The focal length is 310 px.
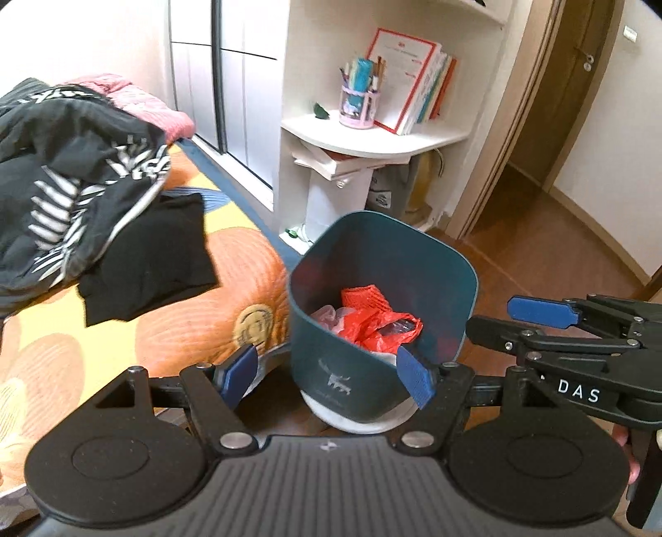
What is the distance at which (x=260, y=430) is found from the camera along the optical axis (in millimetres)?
639

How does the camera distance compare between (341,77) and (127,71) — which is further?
(127,71)

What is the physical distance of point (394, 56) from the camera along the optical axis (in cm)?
66.1

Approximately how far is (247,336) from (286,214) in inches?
23.46

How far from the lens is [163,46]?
101.9 centimetres

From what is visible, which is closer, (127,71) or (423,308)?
(423,308)

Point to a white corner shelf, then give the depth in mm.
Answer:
[372,136], 705 mm

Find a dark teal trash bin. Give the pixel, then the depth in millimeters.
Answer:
(414,256), 481 millimeters

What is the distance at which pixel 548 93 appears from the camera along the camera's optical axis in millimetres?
1234

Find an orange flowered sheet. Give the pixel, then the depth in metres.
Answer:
[186, 314], 0.383 metres

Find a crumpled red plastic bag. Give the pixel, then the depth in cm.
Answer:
[372,326], 51.7 cm

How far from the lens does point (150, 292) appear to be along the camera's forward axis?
0.366 m

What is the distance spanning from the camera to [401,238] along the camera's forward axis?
0.471 m

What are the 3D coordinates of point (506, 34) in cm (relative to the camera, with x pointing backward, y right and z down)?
(-57.8, 50.8, -68.1)

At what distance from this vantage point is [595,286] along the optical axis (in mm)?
1128

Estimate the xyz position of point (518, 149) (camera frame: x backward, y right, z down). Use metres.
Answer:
(-1.577, 1.187, -0.767)

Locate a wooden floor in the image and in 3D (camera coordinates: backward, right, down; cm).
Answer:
[538, 256], at (-115.5, 93.0, -6.7)

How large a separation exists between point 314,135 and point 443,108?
48.8cm

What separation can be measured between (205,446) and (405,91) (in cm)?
82.4

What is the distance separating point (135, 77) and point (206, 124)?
0.556m

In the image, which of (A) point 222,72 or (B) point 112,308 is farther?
(A) point 222,72

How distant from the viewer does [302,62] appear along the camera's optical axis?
0.618 metres
